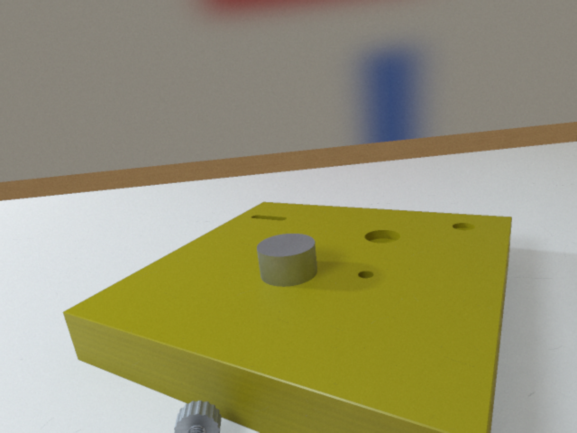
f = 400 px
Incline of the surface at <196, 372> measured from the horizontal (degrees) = 90
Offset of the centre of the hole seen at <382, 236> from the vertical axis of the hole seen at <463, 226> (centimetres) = 5.9
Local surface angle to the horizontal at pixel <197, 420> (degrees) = 88
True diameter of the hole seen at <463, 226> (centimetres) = 1.5
